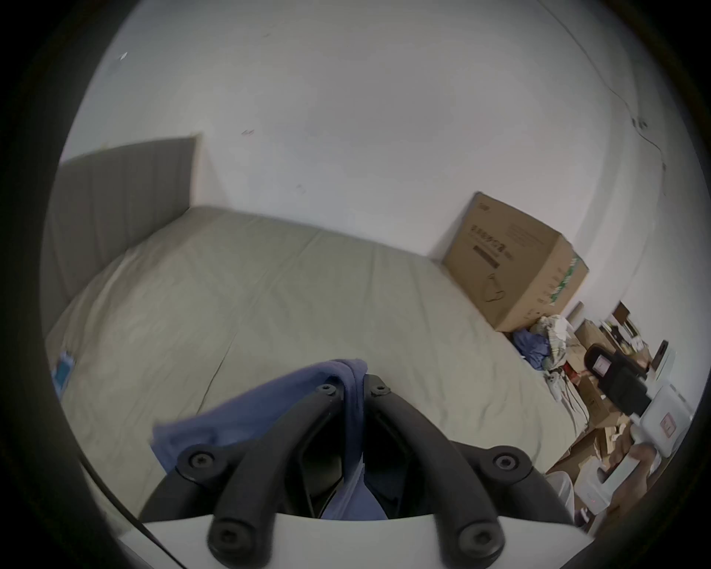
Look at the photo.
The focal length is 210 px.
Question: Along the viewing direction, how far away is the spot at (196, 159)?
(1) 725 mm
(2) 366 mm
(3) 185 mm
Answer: 1

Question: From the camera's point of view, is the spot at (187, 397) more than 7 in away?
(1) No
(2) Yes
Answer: 2

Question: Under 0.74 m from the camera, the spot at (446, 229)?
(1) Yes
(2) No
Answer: 2

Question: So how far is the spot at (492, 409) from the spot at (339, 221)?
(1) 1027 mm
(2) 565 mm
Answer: 1

